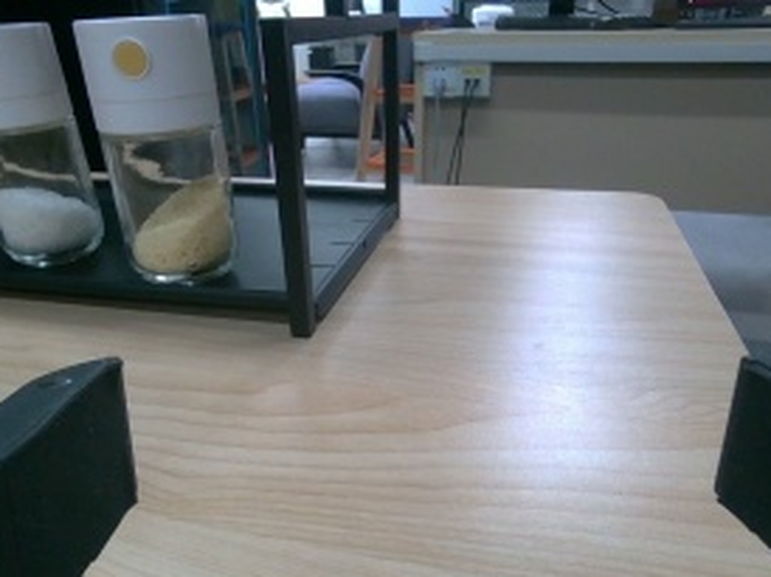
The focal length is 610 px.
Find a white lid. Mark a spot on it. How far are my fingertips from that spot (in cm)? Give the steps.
Where the fingertips would meet: at (420, 372), depth: about 11.2 cm
White lid: at (144, 52), depth: about 26.5 cm
Forward = object depth - fingertip depth = 26.5 - 11.2 = 15.3 cm
Right of the fingertips: about -10.8 cm
Down from the fingertips: about -13.1 cm
Total distance = sqrt(forward^2 + right^2 + down^2) = sqrt(15.3^2 + (-10.8)^2 + (-13.1)^2) = 22.9 cm
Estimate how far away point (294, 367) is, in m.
0.28
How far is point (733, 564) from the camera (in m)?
0.17
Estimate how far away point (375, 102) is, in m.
2.27
